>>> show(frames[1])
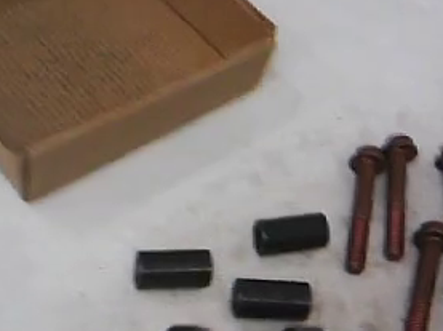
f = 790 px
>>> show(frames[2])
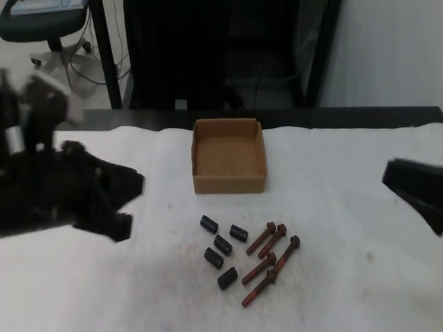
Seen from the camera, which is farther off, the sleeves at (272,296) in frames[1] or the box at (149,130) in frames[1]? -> box
